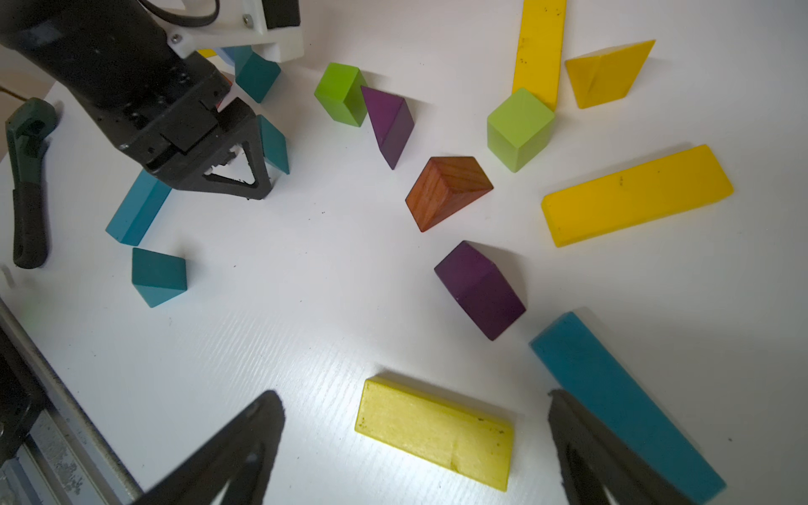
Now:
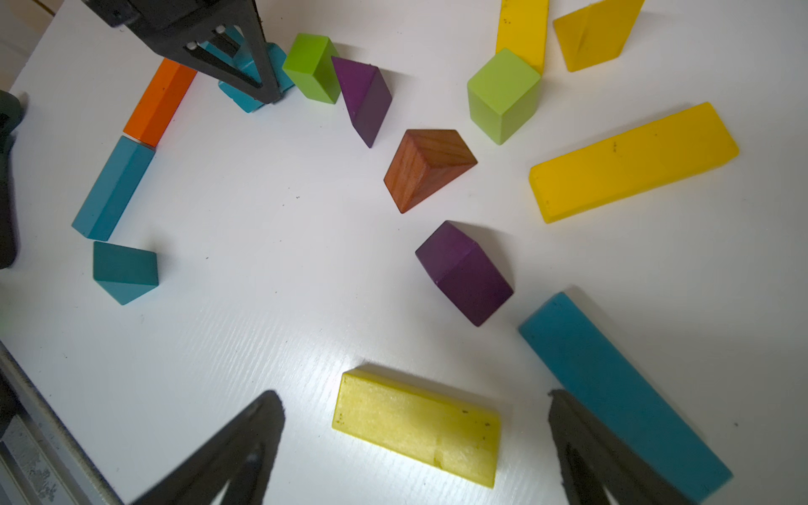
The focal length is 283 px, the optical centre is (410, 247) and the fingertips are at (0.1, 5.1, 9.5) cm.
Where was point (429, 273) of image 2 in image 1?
[449, 290]
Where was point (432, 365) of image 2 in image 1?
[449, 375]
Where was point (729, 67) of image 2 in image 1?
[726, 111]
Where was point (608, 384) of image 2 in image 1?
[613, 397]
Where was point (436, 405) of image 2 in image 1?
[453, 412]
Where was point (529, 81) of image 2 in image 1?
[543, 119]
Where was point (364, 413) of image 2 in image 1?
[385, 418]
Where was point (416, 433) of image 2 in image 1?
[434, 438]
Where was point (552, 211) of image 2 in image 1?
[563, 237]
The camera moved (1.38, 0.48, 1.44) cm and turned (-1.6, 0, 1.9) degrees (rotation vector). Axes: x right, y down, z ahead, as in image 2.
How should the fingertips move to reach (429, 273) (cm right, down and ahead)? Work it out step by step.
Same point in image 1: (449, 290)
Lens distortion: small
Corrected for the turn = (449, 290) rotated by (1.6, 0, -1.9) degrees = (450, 281)
Shift in x = 450 - 429 = 21 px
Pixels from centre = 450 - 410 = 40 px
Depth = (focal length * move right - pixels from centre * move ahead) / shift = (283 * 1.38 - 40 * 1.44) / 21 = (390.54 - 57.6) / 21 = 332.94 / 21 = 15.9 cm
Right of the camera = (x - centre x) * depth / focal length = (429 - 410) * 15.9 / 283 = 1.1 cm
Down from the camera = (y - centre y) * depth / focal length = (273 - 247) * 15.9 / 283 = 1.5 cm
Offset = (right, down, depth) - fingertips = (1.1, 1.5, 15.9) - (0.1, 5.1, 9.5) = (1.0, -3.6, 6.4) cm
Between the fingers? no
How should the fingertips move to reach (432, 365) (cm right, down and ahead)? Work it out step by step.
Same point in image 1: (449, 375)
Lens distortion: small
Corrected for the turn = (449, 375) rotated by (1.6, 0, -1.9) degrees = (453, 364)
Shift in x = 453 - 432 = 21 px
Pixels from centre = 453 - 410 = 43 px
Depth = (focal length * move right - pixels from centre * move ahead) / shift = (283 * 1.38 - 43 * 1.44) / 21 = (390.54 - 61.92) / 21 = 328.62 / 21 = 15.6 cm
Right of the camera ~ 1.2 cm
Down from the camera ~ 6.1 cm
Offset = (right, down, depth) - fingertips = (1.2, 6.1, 15.6) - (0.1, 5.1, 9.5) = (1.1, 1.0, 6.1) cm
Between the fingers? no
